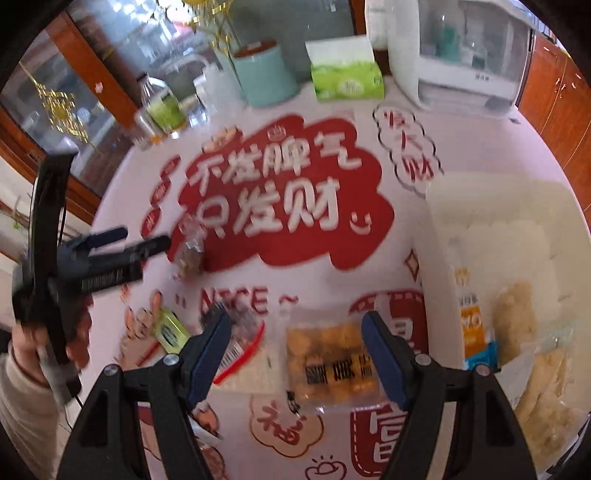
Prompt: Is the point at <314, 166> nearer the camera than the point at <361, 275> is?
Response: No

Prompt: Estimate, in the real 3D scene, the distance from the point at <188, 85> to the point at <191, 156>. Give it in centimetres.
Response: It comes to 21.4 cm.

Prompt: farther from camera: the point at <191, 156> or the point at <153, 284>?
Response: Probably the point at <191, 156>.

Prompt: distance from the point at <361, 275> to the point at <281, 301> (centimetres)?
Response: I'd say 8.7 cm.

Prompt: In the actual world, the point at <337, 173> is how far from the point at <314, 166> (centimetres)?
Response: My estimate is 3.6 cm.

